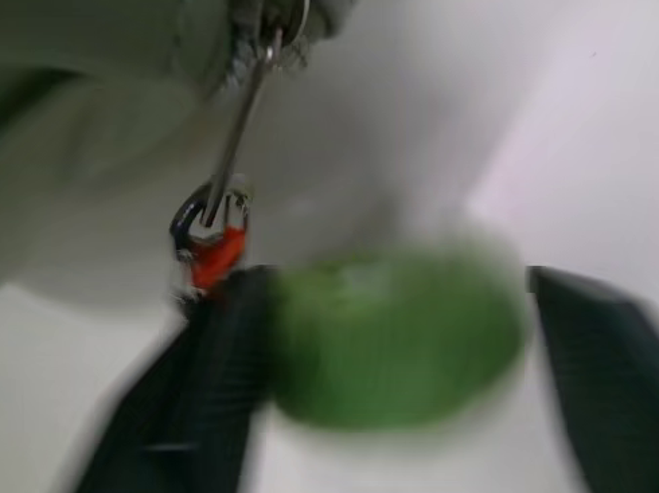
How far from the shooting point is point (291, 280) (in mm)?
99

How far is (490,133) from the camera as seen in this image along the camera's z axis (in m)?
0.164

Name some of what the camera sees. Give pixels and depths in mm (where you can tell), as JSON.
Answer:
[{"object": "red clip", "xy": [211, 254]}, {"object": "green plush keychain", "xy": [393, 340], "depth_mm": 87}]

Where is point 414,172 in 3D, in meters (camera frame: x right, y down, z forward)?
(0.025, -0.022, 0.157)

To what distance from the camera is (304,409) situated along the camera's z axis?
0.088 metres

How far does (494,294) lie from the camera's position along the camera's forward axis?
91 millimetres

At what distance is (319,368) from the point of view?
0.289 feet

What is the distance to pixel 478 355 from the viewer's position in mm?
88

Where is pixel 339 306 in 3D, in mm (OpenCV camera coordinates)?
(2, 10, 90)

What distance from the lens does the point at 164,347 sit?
0.244ft

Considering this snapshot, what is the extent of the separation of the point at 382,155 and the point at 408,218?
0.065 feet

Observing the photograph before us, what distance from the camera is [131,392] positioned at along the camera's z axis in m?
0.069

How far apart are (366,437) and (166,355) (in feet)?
0.121
